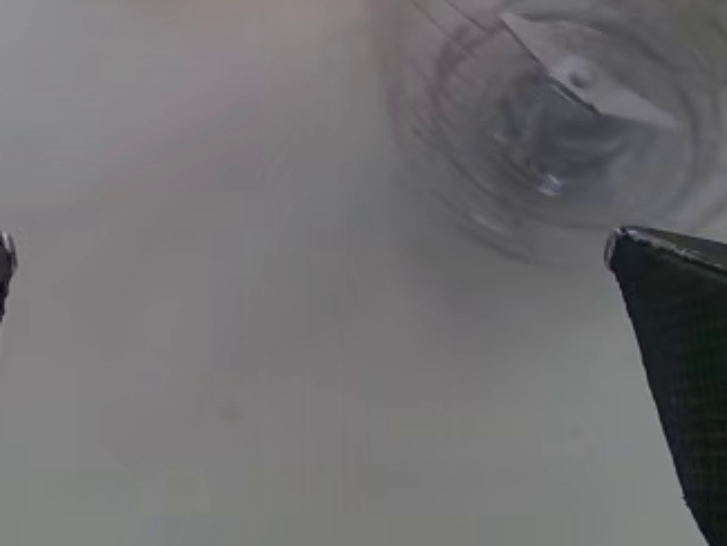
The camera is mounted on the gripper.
Q1. How far away does the surface at <470, 227> sit from the point where this was shot? In cm, please.
A1. approx. 24.4 centimeters

Q2. How far back from the surface at <716, 509> is the surface at <502, 220> along the optical axis? In cm, please.
A2. approx. 15.7 centimeters

Q3. Need depth of the surface at <719, 426> from the camera. In cm, please.
A3. approx. 8.7 centimeters

